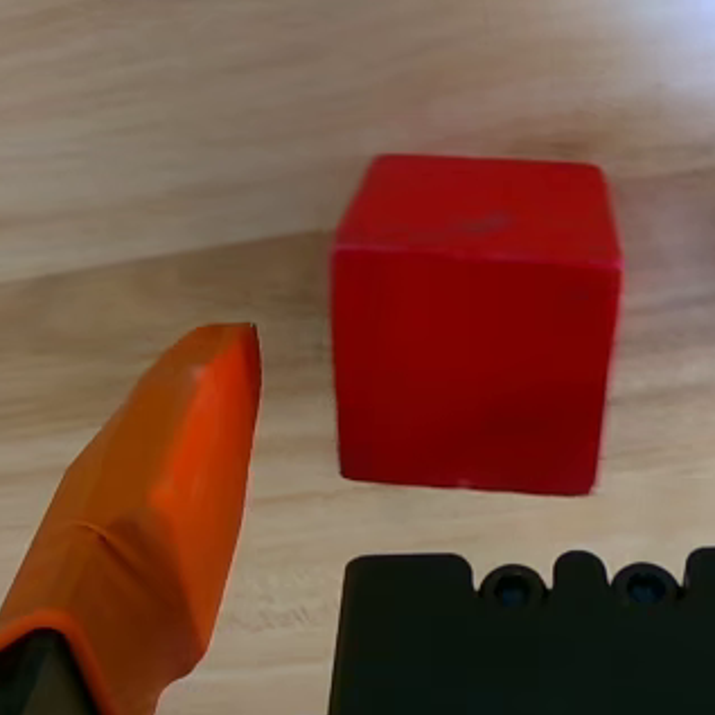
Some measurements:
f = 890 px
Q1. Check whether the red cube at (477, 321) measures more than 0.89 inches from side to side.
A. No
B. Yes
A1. B

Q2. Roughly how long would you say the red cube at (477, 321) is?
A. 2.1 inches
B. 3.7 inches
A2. A

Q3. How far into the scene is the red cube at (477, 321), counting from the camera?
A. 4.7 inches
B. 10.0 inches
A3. A

